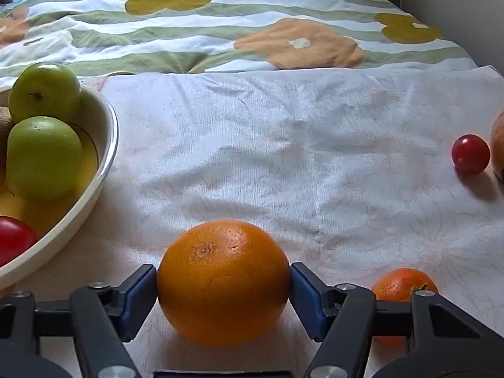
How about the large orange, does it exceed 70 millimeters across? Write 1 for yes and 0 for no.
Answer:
0
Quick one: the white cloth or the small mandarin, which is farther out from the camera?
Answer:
The white cloth.
